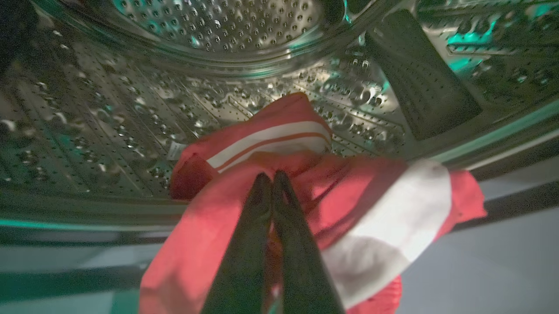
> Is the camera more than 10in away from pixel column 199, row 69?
Yes.
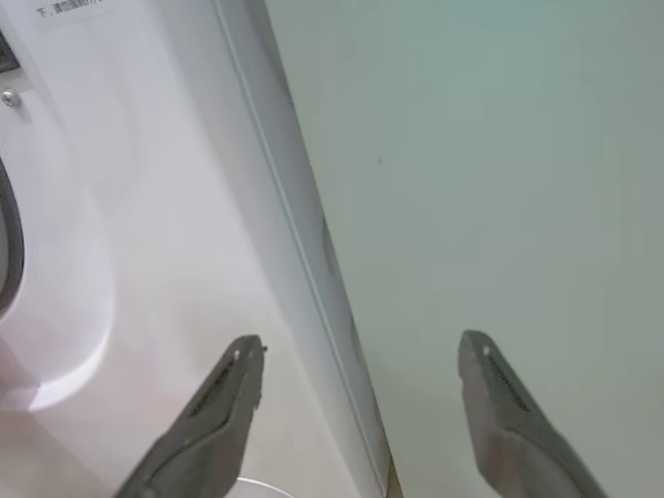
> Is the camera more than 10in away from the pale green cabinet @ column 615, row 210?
No.
